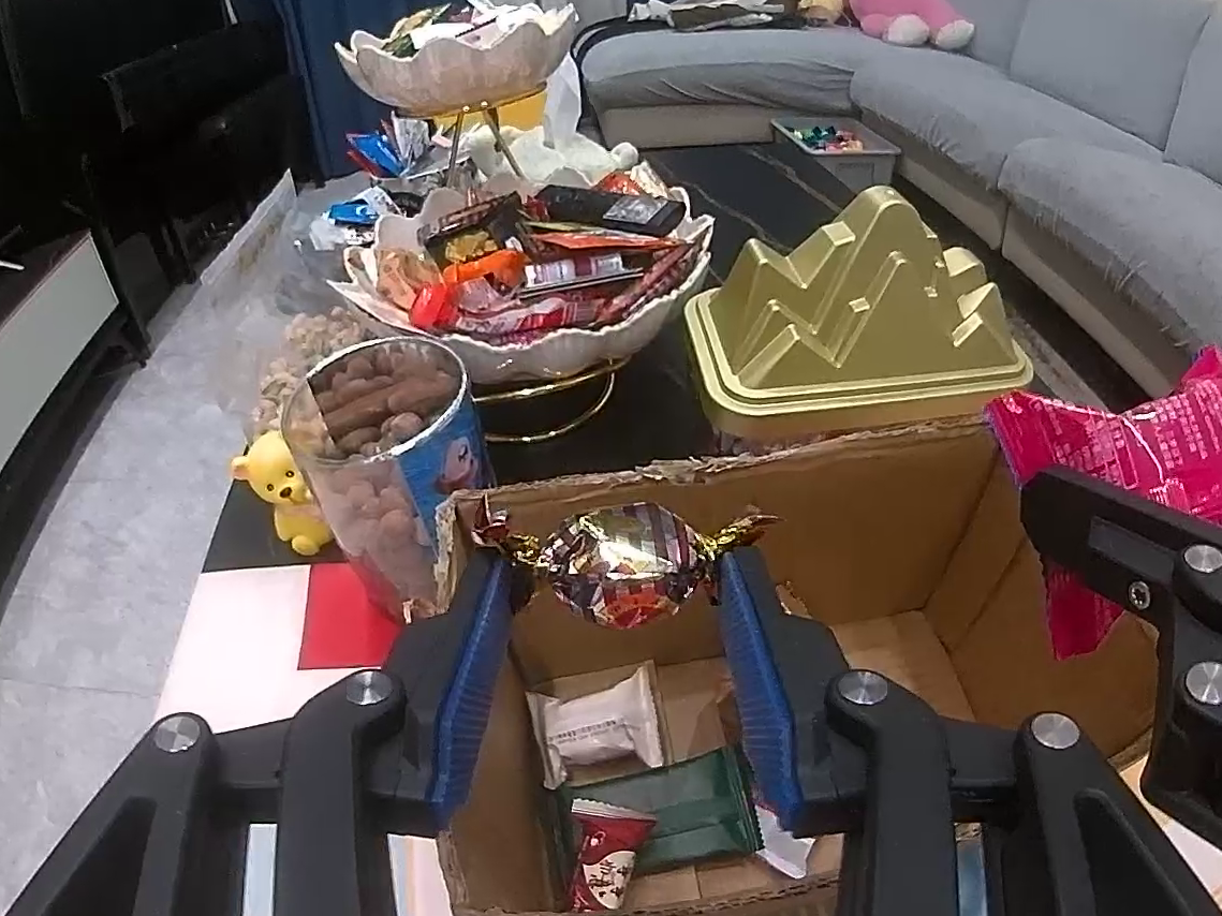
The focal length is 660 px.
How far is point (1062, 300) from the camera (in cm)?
103.1
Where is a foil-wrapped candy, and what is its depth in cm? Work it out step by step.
Pixel: (635, 561)
Edge pixels: (624, 505), (631, 627)
Apparent size = √((631 - 624)² + (627 - 505)²) = 122 px
True size ≈ 2.2 cm
Distance = focal length × true size / apparent size = 660 × 2.2 / 122 = 11.9 cm
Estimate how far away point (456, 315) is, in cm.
42.7
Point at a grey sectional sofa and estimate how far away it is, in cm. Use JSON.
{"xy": [1157, 150], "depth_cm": 113.1}
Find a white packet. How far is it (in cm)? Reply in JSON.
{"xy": [606, 724], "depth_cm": 26.8}
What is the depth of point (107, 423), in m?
1.213
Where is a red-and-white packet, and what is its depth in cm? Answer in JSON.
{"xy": [606, 852], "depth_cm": 22.4}
